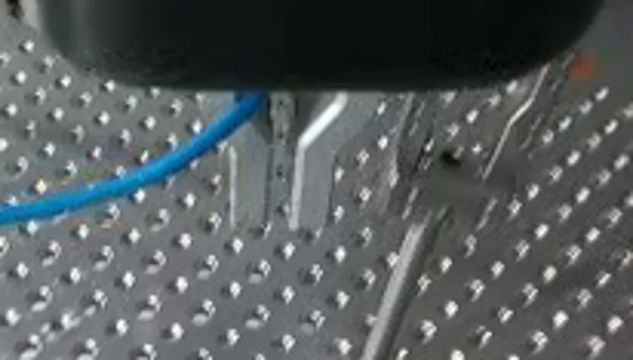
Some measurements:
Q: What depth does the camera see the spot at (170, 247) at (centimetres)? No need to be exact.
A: The spot at (170, 247) sits about 35 centimetres away.
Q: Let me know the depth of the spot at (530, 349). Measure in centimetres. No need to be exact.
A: About 35 centimetres from the camera.
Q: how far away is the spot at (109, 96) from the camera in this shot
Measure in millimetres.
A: Somewhere near 399 millimetres.
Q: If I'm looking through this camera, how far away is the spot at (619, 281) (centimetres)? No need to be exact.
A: 37 centimetres from the camera.
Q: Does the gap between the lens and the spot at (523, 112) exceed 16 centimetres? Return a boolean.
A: True
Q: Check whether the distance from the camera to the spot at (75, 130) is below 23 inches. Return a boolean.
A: True
